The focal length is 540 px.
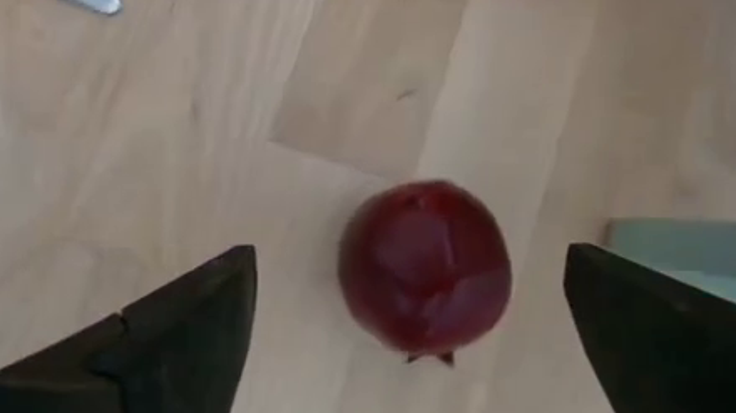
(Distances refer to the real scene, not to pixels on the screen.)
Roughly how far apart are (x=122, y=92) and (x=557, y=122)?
5.87 inches

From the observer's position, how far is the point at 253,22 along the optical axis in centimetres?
17.0

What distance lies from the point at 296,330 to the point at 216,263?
85 mm

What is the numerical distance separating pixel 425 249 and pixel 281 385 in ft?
0.226

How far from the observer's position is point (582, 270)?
0.100 metres

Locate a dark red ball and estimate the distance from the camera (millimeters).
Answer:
(425, 266), 142 millimeters

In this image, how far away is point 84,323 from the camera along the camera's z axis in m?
0.159

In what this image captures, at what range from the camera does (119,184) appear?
0.528 ft

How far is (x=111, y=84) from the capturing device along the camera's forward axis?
160 mm

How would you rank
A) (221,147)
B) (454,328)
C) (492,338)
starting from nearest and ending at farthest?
(454,328) → (221,147) → (492,338)

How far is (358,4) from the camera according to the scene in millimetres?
178

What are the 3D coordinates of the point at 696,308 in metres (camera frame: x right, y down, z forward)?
(0.046, 0.014, 0.076)

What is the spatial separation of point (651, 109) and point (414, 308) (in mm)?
134

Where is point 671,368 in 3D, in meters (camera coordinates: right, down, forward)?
(0.043, 0.023, 0.077)

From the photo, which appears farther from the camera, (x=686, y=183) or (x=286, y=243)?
(x=686, y=183)

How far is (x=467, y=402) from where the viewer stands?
188 mm

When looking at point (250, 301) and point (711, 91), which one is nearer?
point (250, 301)

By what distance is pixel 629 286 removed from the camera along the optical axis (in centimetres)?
8.6
